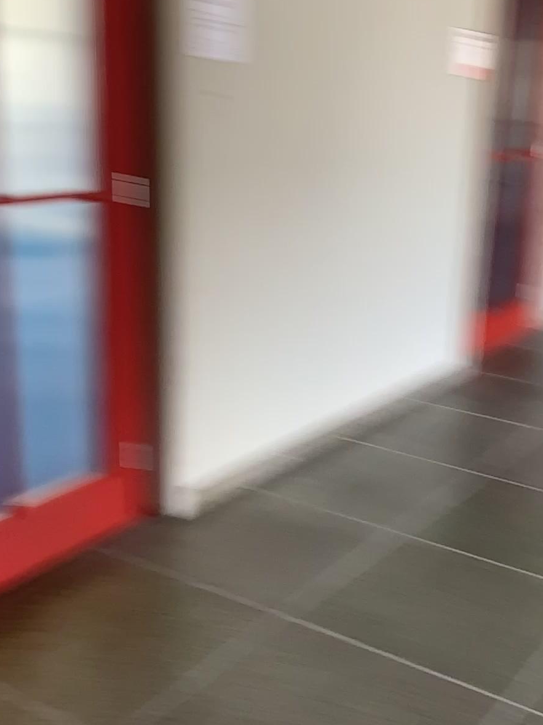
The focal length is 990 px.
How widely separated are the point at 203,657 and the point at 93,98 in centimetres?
160

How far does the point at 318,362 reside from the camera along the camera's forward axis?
4.12 meters

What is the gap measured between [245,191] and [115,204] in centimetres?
63

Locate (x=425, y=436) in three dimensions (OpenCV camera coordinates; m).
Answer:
(0.67, 0.32, 4.28)

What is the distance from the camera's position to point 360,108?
4074 mm

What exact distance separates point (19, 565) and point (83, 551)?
0.78ft

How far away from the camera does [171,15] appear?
9.90ft

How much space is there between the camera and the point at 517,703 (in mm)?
2378

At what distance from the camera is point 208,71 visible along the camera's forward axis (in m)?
3.22

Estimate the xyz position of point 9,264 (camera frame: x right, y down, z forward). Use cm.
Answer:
(-70, -26, 271)

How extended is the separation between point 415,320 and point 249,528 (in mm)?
1942

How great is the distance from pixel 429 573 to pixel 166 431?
1.01 metres

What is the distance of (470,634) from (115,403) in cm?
132

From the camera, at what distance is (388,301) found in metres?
4.60

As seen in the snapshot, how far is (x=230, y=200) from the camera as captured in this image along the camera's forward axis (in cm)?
345

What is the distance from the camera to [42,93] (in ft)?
8.94

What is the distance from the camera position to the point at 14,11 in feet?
8.48

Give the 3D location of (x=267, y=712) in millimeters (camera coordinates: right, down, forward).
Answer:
(-8, 830, 2332)
